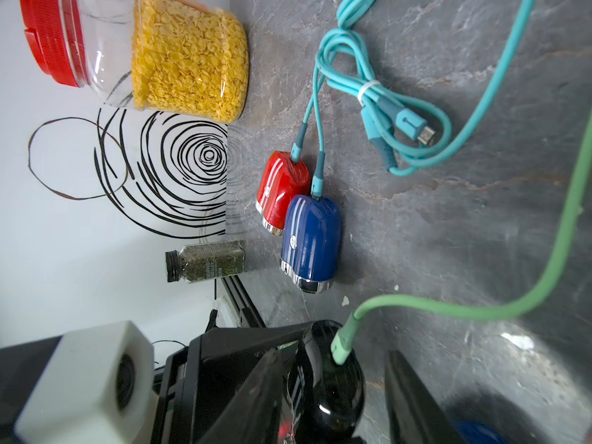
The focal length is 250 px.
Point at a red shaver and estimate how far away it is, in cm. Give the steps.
Pixel: (286, 176)
Edges: (262, 216), (299, 160)
Size in the image = √((299 − 262)² + (216 − 160)²) = 67 px
Actual size ≈ 6.2 cm
Distance = focal length × actual size ÷ size in the image = 250 × 6.2 ÷ 67 = 23.1 cm
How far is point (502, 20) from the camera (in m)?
0.103
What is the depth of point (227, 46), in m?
0.310
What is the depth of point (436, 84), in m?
0.128
